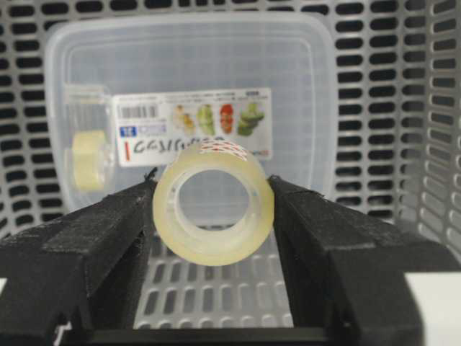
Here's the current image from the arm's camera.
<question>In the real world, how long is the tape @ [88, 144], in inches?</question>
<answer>1.6in</answer>
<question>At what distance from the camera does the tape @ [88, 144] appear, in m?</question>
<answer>0.306m</answer>
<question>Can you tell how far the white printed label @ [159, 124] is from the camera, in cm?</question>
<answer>33.1cm</answer>
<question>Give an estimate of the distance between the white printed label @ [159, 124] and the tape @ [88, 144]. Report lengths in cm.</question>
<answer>5.3cm</answer>
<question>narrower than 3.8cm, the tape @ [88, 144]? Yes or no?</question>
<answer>yes</answer>
